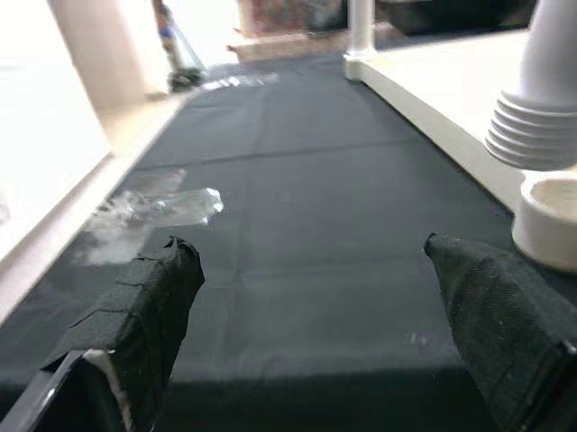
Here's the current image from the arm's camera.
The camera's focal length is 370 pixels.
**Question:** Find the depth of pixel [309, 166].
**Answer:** roughly 395 millimeters

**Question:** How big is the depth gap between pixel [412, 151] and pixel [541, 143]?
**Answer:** roughly 214 millimeters

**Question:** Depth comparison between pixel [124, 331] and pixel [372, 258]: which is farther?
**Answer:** pixel [372, 258]

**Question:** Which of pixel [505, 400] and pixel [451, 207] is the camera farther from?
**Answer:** pixel [451, 207]

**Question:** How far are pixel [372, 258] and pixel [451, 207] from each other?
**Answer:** roughly 91 millimeters

